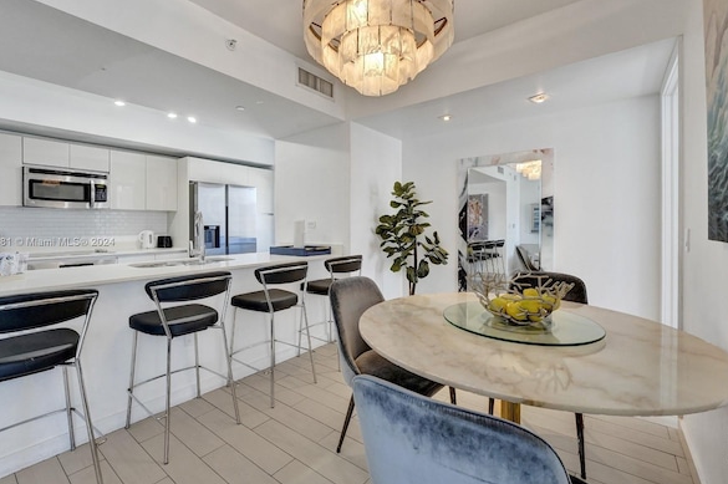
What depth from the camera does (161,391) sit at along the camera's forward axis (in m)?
2.35

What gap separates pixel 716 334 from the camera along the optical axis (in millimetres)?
1486

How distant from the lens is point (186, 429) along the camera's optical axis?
211cm

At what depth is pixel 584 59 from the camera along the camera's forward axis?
7.89 ft

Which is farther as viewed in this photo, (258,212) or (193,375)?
(258,212)

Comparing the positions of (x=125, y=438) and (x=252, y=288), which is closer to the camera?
(x=125, y=438)

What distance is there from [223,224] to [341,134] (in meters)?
2.25

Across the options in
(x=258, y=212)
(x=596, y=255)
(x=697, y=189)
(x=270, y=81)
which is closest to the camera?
(x=697, y=189)

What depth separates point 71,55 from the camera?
2.18 metres

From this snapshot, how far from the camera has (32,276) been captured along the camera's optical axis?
195 cm

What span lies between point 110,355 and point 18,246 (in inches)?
115

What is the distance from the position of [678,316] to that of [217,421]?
9.43 feet

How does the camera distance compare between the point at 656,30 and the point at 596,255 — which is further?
the point at 596,255

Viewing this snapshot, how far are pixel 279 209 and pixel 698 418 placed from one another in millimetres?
3859

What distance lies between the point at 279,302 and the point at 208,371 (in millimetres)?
794

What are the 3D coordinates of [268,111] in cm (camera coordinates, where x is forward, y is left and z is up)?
(326, 89, 121)

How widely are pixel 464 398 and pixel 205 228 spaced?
3757 millimetres

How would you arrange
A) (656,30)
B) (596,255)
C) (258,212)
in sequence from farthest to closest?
1. (258,212)
2. (596,255)
3. (656,30)

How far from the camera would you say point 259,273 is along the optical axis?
239 cm

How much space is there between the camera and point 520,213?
372 cm

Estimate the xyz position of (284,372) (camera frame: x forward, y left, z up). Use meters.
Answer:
(2.96, 0.68, -1.10)

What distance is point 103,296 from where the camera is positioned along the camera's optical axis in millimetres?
2087

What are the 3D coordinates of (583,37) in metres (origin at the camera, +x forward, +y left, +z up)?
(2.40, -1.44, 1.35)
